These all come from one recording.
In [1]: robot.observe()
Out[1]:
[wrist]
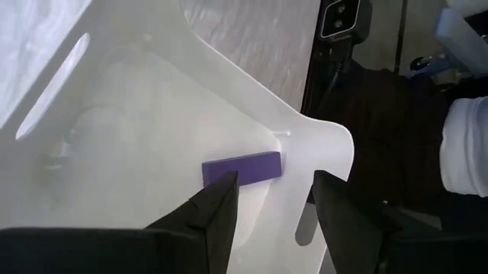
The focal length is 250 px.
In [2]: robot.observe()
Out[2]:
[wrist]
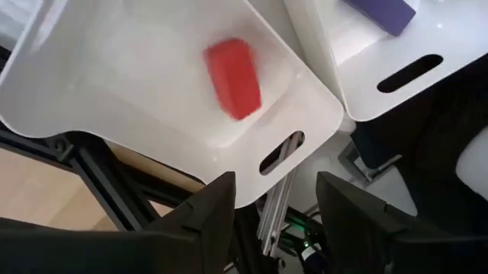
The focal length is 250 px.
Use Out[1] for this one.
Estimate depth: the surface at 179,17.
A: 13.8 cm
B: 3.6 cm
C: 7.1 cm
A: 13.8 cm
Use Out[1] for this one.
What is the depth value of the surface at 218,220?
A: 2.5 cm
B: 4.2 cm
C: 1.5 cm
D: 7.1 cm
D: 7.1 cm
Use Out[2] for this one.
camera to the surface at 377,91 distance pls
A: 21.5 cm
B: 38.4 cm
A: 21.5 cm
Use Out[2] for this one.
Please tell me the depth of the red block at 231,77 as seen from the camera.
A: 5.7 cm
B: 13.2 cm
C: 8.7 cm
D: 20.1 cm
D: 20.1 cm
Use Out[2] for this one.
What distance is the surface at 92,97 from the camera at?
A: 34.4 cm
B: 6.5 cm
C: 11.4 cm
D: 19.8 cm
D: 19.8 cm
